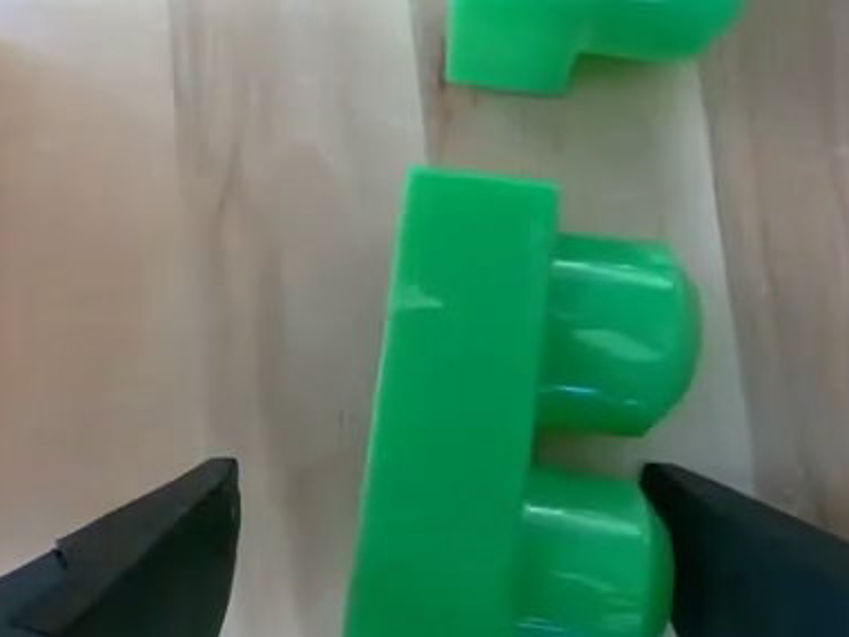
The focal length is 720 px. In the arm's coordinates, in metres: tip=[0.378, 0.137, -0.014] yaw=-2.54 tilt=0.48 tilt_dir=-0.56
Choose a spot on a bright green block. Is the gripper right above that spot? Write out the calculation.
Bright green block: pixel (489, 531)
Where the gripper would land: (460, 498)
Gap right in the image ≈ 0.007 m
Gap up in the image ≈ -0.001 m
Image right, in the arm's axes = (cos(yaw), sin(yaw)) = (cos(-2.54), sin(-2.54)) = (-0.824, -0.566)
Image up, in the arm's axes = (-sin(yaw), cos(yaw)) = (0.566, -0.824)
Move = gap right × image right + gap up × image up = 0.007 × (-0.824, -0.566) + (-0.001) × (0.566, -0.824) = (-0.006, -0.003) m
Target = tip + move = (0.378, 0.137) + (-0.006, -0.003) = (0.372, 0.134) m
Length of the move = √((-0.006)² + (-0.003)²) = 0.007 m
Lined up (within 0.02 m)? 0.007 < 0.02, so yes
